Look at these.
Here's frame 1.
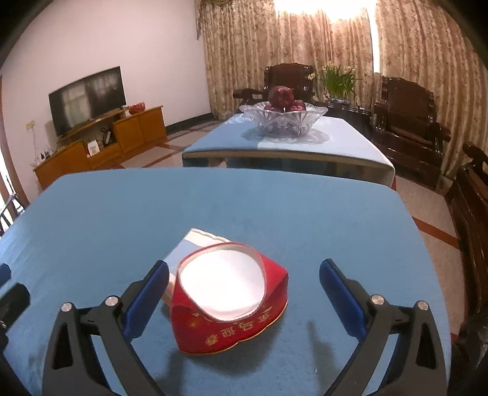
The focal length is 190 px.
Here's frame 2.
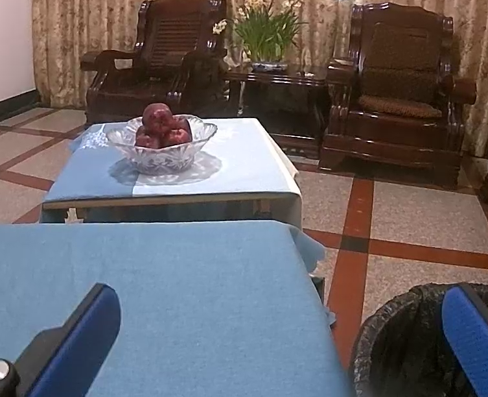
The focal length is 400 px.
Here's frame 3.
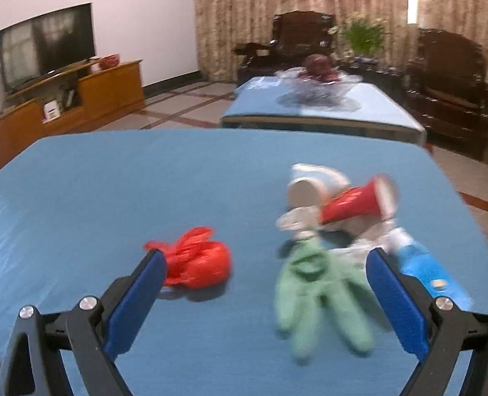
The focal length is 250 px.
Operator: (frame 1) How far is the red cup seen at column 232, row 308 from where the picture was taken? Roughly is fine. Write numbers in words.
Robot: Eight centimetres.
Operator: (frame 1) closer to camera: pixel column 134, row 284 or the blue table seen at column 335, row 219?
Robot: Pixel column 134, row 284.
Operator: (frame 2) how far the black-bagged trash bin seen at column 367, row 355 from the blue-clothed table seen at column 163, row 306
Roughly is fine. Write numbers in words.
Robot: Twenty-eight centimetres.
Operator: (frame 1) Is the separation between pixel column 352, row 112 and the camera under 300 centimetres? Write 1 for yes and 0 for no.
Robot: 1
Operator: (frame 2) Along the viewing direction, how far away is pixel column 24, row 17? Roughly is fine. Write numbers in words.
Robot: Three hundred thirty-two centimetres.
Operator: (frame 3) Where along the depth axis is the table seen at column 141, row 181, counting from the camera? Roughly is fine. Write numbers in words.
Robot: Forty-two centimetres.
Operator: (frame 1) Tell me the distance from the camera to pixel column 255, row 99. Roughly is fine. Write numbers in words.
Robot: Two hundred twenty-two centimetres.
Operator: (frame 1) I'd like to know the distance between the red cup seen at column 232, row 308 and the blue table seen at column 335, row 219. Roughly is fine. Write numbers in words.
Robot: Nineteen centimetres.
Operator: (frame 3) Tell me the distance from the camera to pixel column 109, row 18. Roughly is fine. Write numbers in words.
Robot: Two hundred sixteen centimetres.
